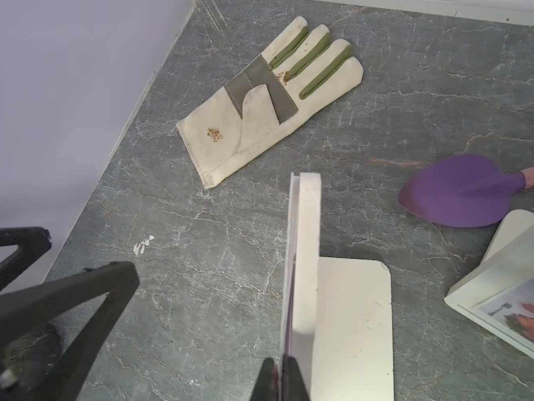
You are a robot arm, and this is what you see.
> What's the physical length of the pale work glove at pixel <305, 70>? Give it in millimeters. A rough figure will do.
254
